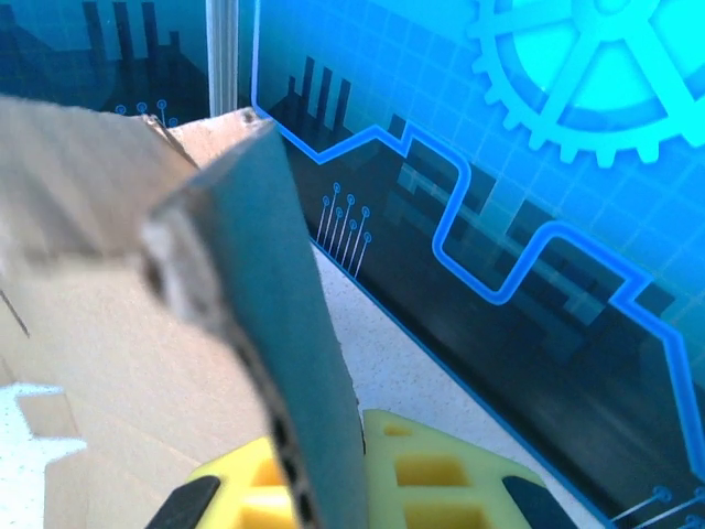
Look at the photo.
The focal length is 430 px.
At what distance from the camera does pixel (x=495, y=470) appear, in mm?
64 mm
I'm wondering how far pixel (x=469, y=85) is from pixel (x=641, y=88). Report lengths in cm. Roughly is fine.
17 cm
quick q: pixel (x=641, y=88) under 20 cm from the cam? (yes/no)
No
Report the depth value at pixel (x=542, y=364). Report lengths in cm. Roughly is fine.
54 cm
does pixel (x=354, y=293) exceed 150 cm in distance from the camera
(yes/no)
No
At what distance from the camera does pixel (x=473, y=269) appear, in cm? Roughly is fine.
57 cm
